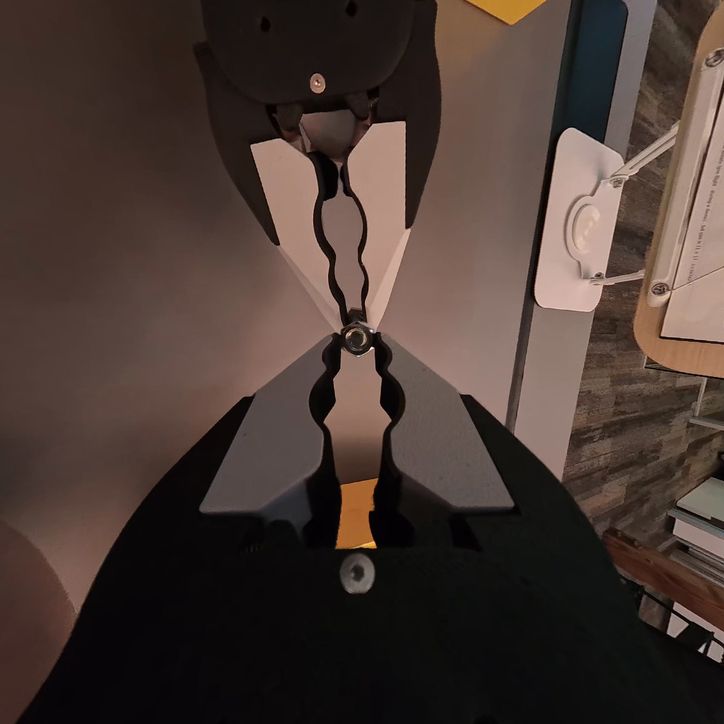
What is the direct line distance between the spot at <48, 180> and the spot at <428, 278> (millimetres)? 308 mm
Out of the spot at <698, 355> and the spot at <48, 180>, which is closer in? the spot at <48, 180>
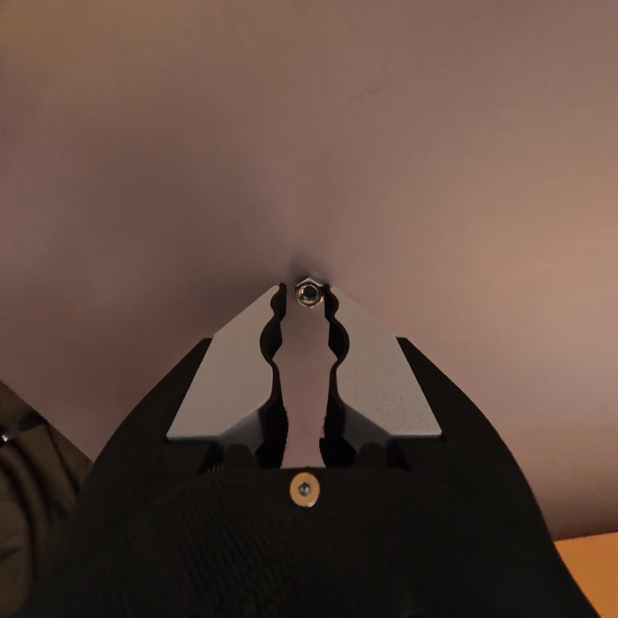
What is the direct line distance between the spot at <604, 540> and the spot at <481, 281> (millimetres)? 224 mm
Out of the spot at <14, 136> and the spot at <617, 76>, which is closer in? the spot at <617, 76>
